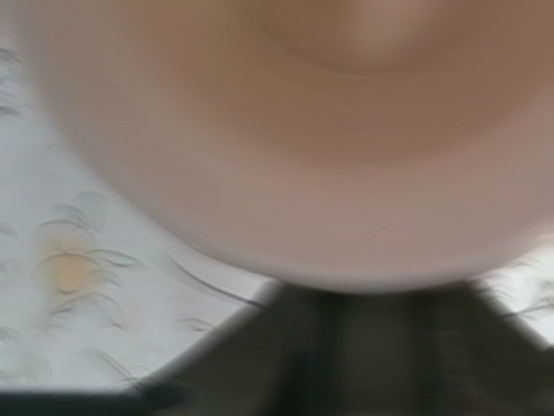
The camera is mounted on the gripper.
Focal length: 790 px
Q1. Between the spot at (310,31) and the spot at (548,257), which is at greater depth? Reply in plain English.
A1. The spot at (548,257) is further.

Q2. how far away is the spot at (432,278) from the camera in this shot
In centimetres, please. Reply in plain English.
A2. I'd say 9.3 centimetres.

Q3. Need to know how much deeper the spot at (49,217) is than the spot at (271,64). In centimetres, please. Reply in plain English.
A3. The spot at (49,217) sits 8.9 centimetres further back.

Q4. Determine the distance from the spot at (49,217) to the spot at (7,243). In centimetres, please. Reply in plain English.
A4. My estimate is 1.3 centimetres.

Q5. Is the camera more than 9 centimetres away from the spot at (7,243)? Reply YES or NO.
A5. YES.

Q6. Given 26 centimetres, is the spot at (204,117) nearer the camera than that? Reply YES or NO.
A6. YES.

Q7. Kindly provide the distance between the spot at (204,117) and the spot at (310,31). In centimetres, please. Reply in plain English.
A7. roughly 2.9 centimetres

